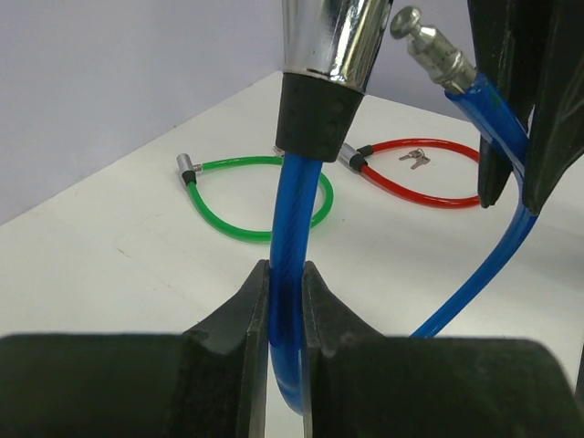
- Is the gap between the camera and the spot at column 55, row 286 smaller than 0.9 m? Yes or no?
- yes
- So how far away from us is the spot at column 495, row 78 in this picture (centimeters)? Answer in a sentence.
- From the viewpoint of this photo, the spot at column 495, row 78 is 14.7 cm away.
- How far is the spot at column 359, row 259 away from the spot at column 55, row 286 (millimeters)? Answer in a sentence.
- From the spot at column 359, row 259 to the spot at column 55, row 286 it is 376 mm.
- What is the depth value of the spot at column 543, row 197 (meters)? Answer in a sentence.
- Along the camera's viewing axis, the spot at column 543, row 197 is 0.141 m out.
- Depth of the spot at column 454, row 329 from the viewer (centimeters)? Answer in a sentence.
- The estimated depth of the spot at column 454, row 329 from the camera is 37.3 cm.
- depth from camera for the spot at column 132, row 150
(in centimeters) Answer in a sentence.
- From where the picture was taken, the spot at column 132, row 150 is about 63.7 cm away.
